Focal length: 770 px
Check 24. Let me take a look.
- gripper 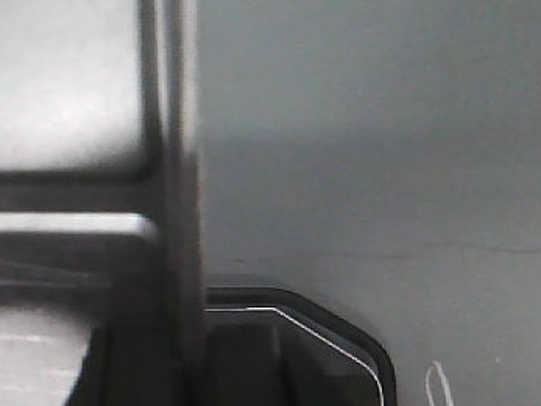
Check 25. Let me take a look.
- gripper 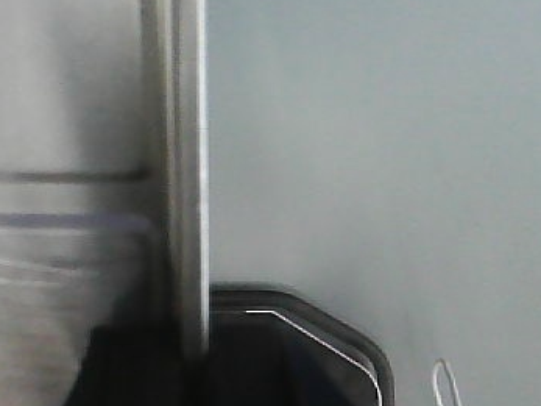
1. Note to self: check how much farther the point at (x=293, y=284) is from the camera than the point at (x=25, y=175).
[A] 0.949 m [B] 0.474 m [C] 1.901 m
A
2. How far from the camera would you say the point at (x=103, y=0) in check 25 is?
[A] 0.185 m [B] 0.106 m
B
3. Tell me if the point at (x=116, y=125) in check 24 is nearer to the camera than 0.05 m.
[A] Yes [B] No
B
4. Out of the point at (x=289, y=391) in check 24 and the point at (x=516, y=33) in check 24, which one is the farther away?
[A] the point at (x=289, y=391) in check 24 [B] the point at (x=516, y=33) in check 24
B
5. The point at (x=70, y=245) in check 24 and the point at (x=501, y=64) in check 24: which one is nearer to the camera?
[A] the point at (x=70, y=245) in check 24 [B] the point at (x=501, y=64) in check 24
A
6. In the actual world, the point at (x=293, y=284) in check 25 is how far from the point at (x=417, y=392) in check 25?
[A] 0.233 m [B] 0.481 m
A
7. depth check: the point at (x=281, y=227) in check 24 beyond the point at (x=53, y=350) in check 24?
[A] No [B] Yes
B
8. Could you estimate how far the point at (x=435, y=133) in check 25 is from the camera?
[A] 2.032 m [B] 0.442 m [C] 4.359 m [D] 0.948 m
D
